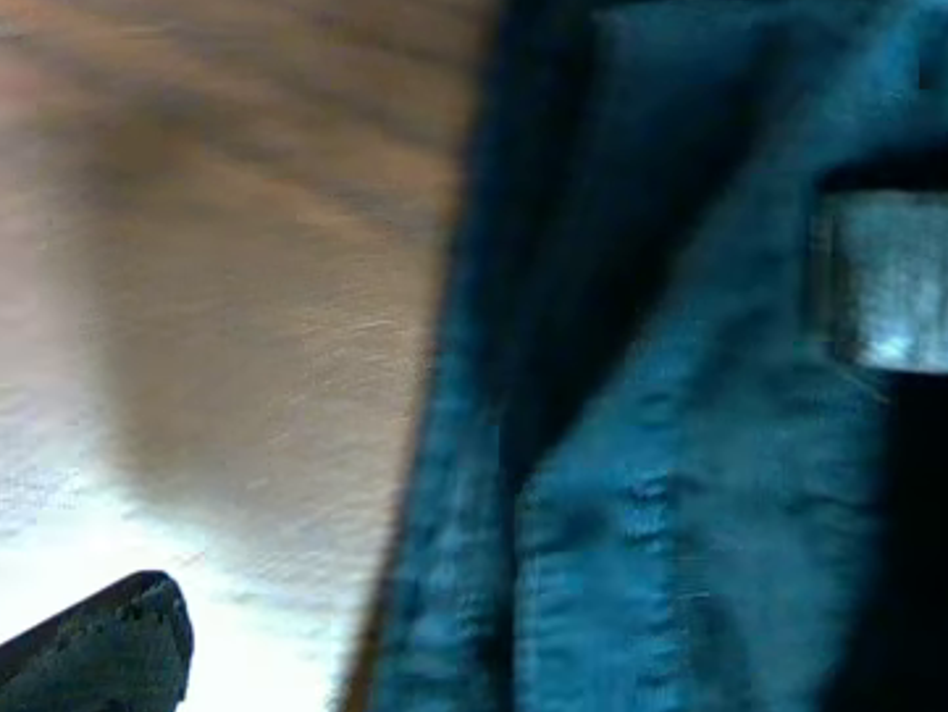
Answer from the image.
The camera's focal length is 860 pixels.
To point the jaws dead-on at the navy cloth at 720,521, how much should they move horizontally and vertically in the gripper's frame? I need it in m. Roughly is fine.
Right: 0.03 meters; down: 0.05 meters
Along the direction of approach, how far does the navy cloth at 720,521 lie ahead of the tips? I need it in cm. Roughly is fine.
7 centimeters
